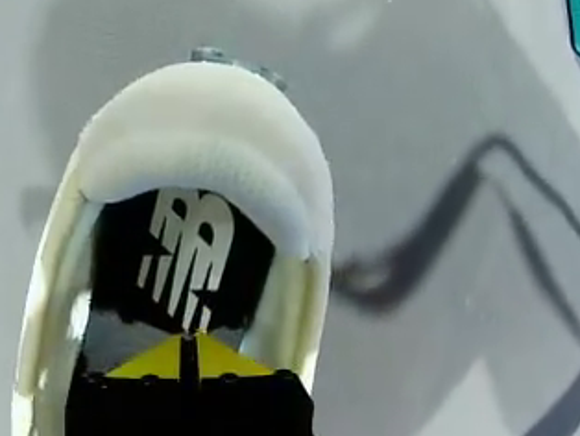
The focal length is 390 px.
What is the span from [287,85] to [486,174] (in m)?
0.128

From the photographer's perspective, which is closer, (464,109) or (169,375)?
(169,375)

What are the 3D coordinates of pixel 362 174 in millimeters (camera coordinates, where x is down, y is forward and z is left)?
(-20, 188, -36)

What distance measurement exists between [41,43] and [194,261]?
0.411 ft

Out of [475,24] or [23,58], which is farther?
[475,24]

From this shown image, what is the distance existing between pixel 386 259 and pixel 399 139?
0.196ft

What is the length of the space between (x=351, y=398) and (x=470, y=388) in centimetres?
9.4

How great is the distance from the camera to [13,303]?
152mm

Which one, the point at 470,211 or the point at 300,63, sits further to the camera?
the point at 470,211

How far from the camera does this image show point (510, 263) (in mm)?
223

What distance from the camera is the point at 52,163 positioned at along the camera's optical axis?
0.492 ft

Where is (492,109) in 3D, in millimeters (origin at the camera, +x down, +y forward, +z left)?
(-60, 206, -124)

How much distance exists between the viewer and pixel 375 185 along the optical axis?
0.190 m

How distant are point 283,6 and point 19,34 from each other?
0.129 meters

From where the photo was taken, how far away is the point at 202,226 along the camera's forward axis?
12.9 centimetres

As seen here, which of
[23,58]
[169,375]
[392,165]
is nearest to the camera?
[169,375]

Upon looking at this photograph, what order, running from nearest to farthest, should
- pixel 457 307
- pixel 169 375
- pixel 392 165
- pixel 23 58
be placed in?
1. pixel 169 375
2. pixel 23 58
3. pixel 392 165
4. pixel 457 307

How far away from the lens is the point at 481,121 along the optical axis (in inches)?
8.05

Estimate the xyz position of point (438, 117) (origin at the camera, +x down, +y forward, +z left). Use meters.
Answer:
(-0.051, 0.196, -0.082)

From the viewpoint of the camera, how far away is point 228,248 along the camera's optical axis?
131 millimetres

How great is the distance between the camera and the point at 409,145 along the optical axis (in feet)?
0.633

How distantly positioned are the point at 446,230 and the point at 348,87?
0.092 meters

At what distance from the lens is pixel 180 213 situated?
0.128m
